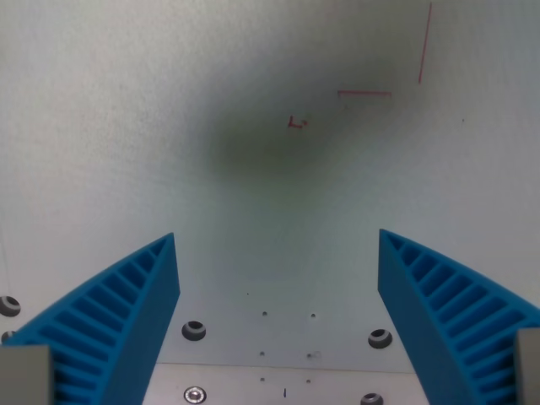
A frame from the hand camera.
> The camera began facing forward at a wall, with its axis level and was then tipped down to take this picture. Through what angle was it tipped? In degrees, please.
67 deg.
